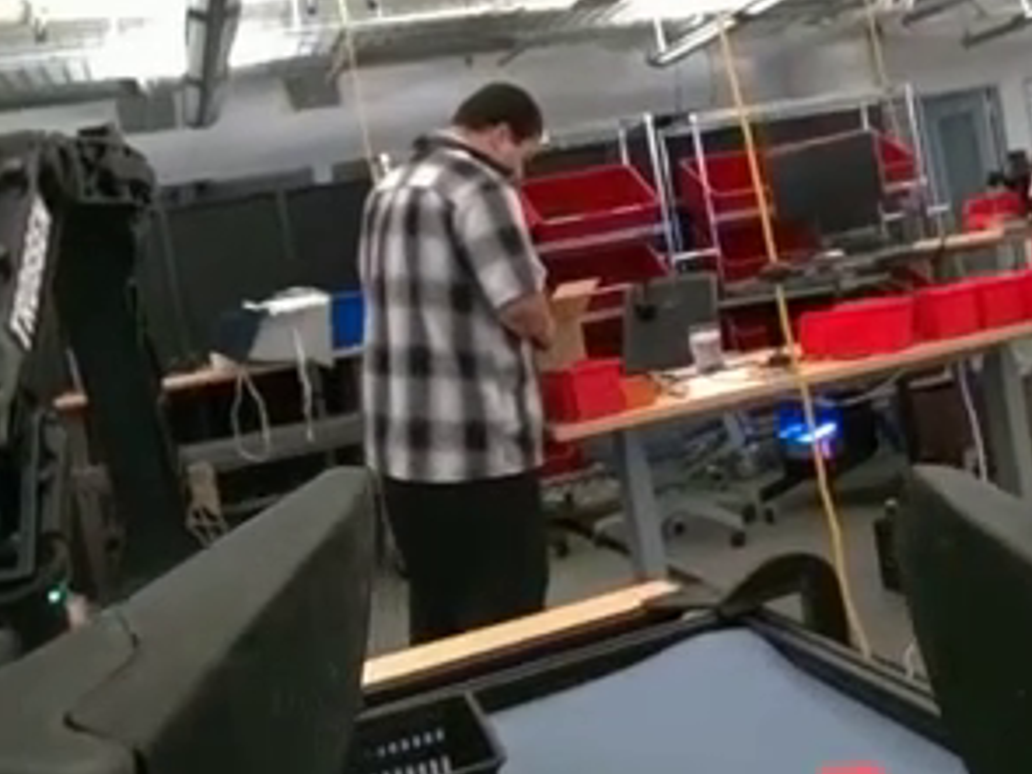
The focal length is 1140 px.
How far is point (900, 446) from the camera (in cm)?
408.3
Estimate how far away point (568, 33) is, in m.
4.972
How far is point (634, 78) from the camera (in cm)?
505.8
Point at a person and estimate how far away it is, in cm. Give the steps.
Location: (449, 365)
Edge pixels: (364, 365), (535, 360)
Apparent size = √((535 - 364)² + (365 - 360)²) = 171 px
Physical size ≈ 30.5 cm
Depth = focal length · physical size / apparent size = 1140 · 30.5 / 171 = 203.3 cm
